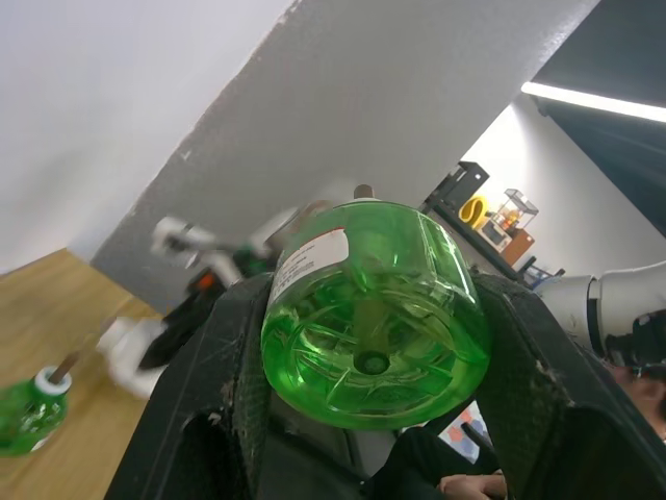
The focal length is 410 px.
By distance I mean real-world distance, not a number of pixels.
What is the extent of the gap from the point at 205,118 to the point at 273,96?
0.110 meters

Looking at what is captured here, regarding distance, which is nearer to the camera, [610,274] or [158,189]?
[610,274]

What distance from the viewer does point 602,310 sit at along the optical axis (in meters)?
0.287

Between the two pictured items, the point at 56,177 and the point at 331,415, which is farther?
the point at 56,177

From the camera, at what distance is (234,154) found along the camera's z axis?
66.3cm

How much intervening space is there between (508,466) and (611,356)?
0.268 m

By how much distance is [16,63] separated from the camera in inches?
9.69

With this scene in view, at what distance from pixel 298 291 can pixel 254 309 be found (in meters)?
0.010

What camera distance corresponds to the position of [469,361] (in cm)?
7.7

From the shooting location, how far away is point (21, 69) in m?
0.253

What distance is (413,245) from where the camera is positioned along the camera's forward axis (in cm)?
8.0

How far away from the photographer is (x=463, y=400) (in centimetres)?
8.2

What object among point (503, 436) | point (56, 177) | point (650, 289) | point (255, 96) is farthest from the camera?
point (255, 96)

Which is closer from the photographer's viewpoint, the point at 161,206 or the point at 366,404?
the point at 366,404

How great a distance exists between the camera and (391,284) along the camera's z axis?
0.071 metres

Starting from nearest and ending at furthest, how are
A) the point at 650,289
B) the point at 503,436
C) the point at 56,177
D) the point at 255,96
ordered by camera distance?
the point at 503,436 → the point at 650,289 → the point at 56,177 → the point at 255,96

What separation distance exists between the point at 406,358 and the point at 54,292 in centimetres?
46.8

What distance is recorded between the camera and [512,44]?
29.46 inches

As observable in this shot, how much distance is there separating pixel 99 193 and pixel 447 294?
535mm

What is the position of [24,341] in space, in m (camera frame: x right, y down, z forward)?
(-0.263, 0.082, 0.354)

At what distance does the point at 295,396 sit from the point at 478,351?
0.037 metres

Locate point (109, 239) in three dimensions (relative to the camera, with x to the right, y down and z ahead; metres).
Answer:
(-0.353, -0.011, 0.662)

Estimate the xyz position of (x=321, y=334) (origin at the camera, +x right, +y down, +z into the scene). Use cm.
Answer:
(-0.2, 1.7, 7.8)
